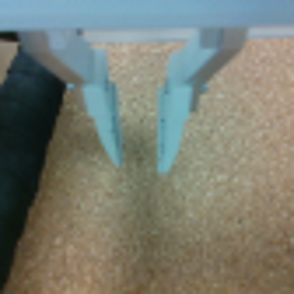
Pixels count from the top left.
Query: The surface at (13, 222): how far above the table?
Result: 15.5 cm
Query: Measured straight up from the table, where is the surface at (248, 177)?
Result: 0.0 cm
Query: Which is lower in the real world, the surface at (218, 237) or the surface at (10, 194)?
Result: The surface at (218, 237)
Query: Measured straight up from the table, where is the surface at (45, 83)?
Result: 16.0 cm
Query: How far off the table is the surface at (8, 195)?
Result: 16.2 cm
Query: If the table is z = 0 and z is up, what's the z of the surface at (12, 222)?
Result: 15.6 cm
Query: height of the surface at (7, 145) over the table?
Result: 16.5 cm
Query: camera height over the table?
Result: 28.4 cm
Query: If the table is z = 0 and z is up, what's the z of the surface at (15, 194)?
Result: 15.9 cm
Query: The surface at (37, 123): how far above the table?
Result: 15.9 cm
